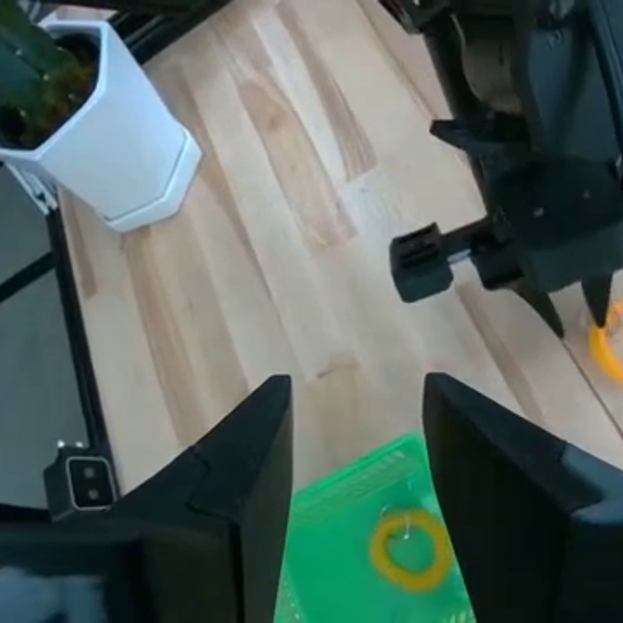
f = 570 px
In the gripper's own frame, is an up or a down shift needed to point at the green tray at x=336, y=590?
down

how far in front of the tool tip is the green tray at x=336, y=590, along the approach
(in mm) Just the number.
192

